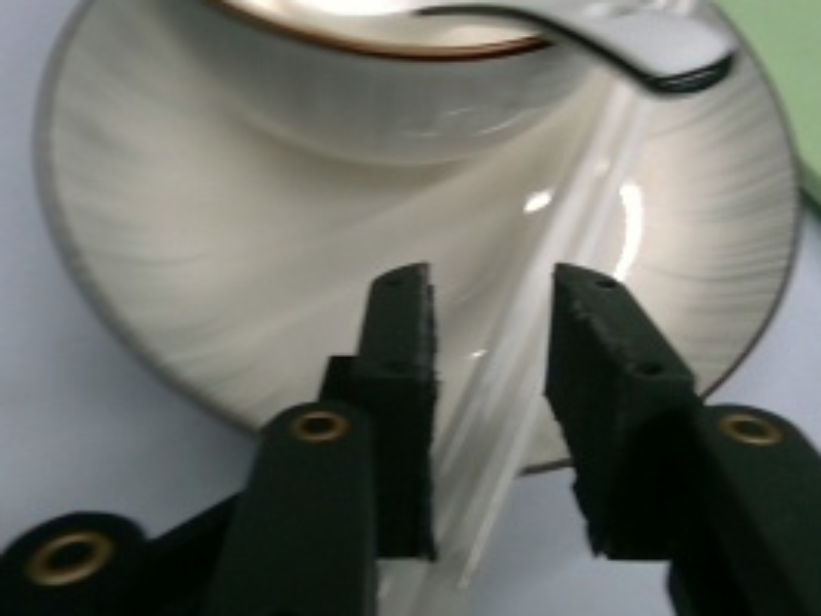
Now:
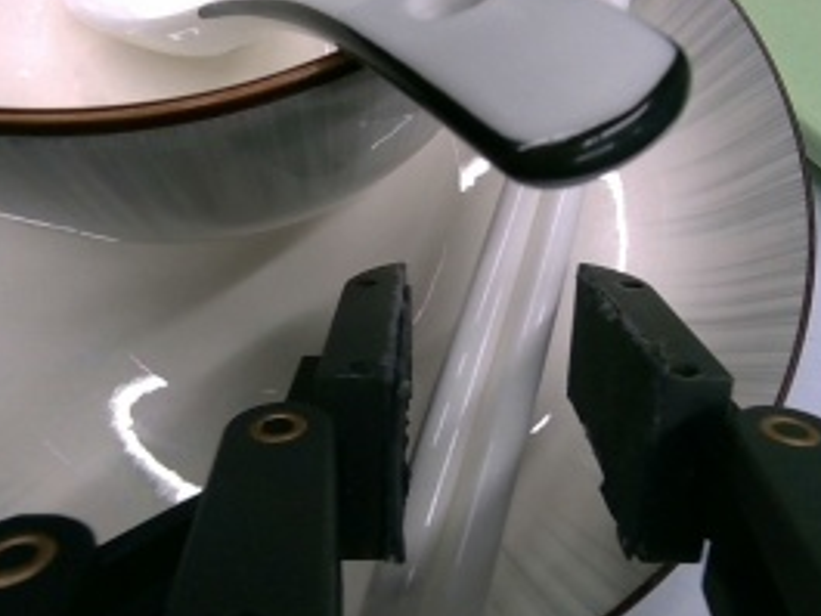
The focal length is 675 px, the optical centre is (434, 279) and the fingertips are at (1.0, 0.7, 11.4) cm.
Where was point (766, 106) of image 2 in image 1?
[771, 138]
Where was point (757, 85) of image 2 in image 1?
[766, 123]
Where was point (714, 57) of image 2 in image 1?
[735, 103]
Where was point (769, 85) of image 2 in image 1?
[775, 124]
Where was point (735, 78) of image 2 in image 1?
[750, 118]
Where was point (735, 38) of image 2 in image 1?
[753, 90]
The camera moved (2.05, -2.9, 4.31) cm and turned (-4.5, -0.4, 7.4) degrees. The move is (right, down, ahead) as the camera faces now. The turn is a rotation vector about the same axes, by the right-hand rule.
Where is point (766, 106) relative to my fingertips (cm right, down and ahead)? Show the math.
Match in image 1: (771, 138)
Lens distortion: small
Corrected for the turn = (771, 138) rotated by (4.5, 0.4, -7.4) degrees = (760, 37)
Shift in y = 37 − 106 = -69 px
Pixels from centre = 37 − 279 = -242 px
Depth = (focal length × move down − pixels from centre × move ahead) / shift = (675 × (-2.9) − (-242) × 4.31) / (-69) = (-1957.5 − (-1043.02)) / (-69) = -914.48 / (-69) = 13.3 cm
Right of the camera = (x − centre x) × depth / focal length = (766 − 434) × 13.3 / 675 = 6.5 cm
Down from the camera = (y − centre y) × depth / focal length = (106 − 279) × 13.3 / 675 = -3.4 cm
From the fingertips = (right, down, depth) − fingertips = (6.5, -3.4, 13.3) − (1.0, 0.7, 11.4) = (5.5, -4.1, 1.9) cm
Is that point where the fingertips would close? no
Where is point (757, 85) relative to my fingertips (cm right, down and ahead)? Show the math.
Match in image 1: (766, 123)
Lens distortion: small
Corrected for the turn = (766, 123) rotated by (4.5, 0.4, -7.4) degrees = (753, 22)
Shift in y = 22 − 85 = -63 px
Pixels from centre = 22 − 279 = -257 px
Depth = (focal length × move down − pixels from centre × move ahead) / shift = (675 × (-2.9) − (-257) × 4.31) / (-63) = (-1957.5 − (-1107.67)) / (-63) = -849.83 / (-63) = 13.5 cm
Right of the camera = (x − centre x) × depth / focal length = (757 − 434) × 13.5 / 675 = 6.5 cm
Down from the camera = (y − centre y) × depth / focal length = (85 − 279) × 13.5 / 675 = -3.9 cm
From the fingertips = (right, down, depth) − fingertips = (6.5, -3.9, 13.5) − (1.0, 0.7, 11.4) = (5.5, -4.6, 2.1) cm
Is that point where the fingertips would close? no
